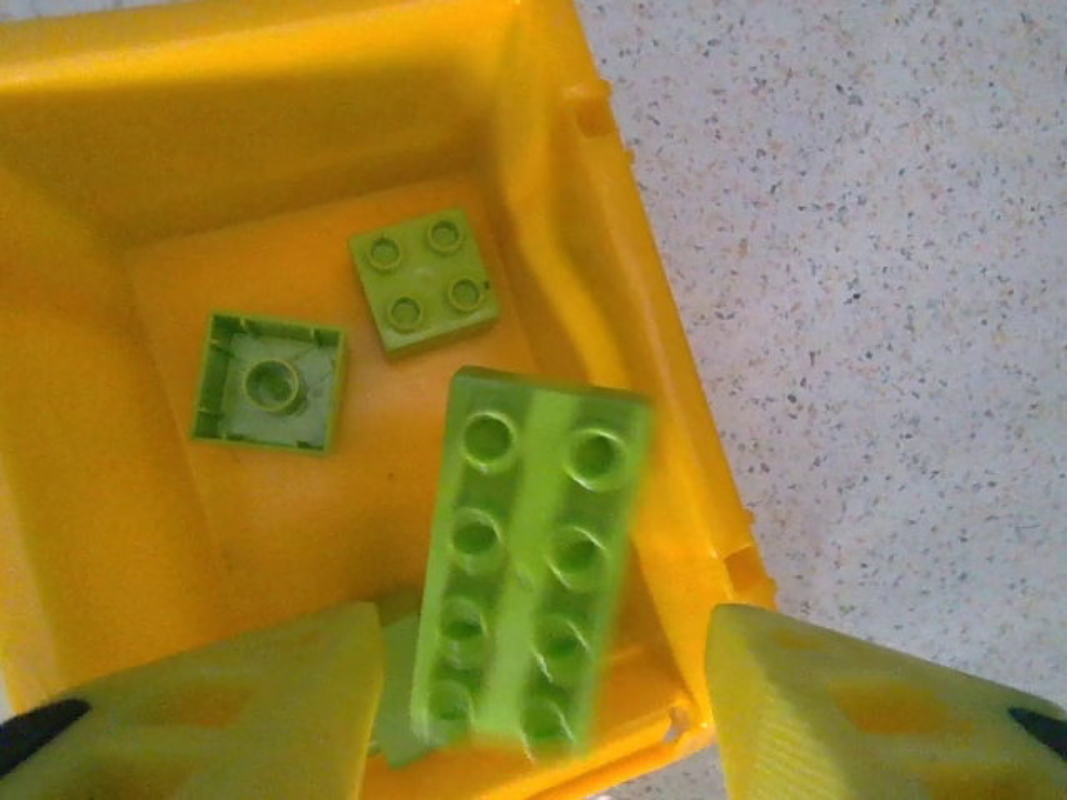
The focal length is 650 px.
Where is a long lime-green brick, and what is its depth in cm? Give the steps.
Location: (527, 574)
Edges: (428, 560), (620, 602)
Size in the image = √((620 − 428)² + (602 − 560)²) = 197 px
True size ≈ 2.9 cm
Distance = focal length × true size ÷ size in the image = 650 × 2.9 ÷ 197 = 9.6 cm
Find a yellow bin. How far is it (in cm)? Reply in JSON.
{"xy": [84, 467], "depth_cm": 12.0}
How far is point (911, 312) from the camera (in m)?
0.22
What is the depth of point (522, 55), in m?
0.12
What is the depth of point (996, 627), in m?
0.22
